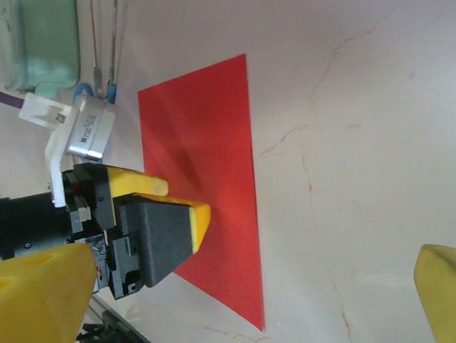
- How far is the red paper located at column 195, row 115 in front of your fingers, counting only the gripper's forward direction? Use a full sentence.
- Along where the gripper points, the separation between its tips and the red paper is 7.5 inches.
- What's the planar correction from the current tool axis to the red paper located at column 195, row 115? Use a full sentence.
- The sideways and vertical offset from the gripper's axis to the red paper located at column 195, row 115 is 2.0 inches left and 1.2 inches down.
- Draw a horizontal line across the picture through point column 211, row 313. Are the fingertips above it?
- Yes.
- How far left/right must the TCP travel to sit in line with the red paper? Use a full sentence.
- With respect to the gripper tips, the lateral displacement of the red paper is 2.0 inches left.
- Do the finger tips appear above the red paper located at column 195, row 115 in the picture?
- No.
